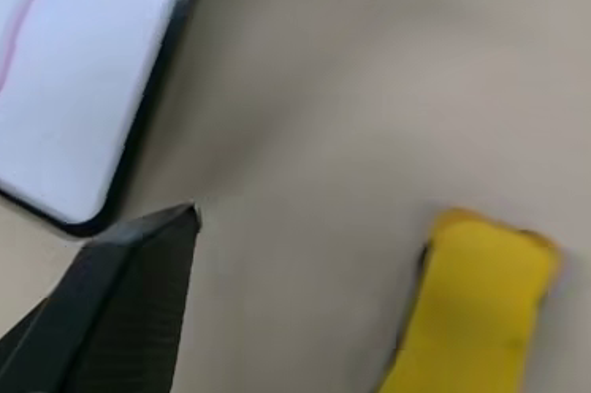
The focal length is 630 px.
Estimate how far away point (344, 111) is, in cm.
21.1
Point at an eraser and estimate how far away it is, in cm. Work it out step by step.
Pixel: (466, 347)
Edge pixels: (403, 327), (524, 370)
Size in pixels = sqrt((524 - 403)**2 + (370 - 327)**2) = 128 px
Actual size ~ 3.2 cm
Distance from the camera = focal length * actual size / size in pixels = 630 * 3.2 / 128 = 15.8 cm
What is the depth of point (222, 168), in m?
0.202
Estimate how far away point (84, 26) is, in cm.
18.3
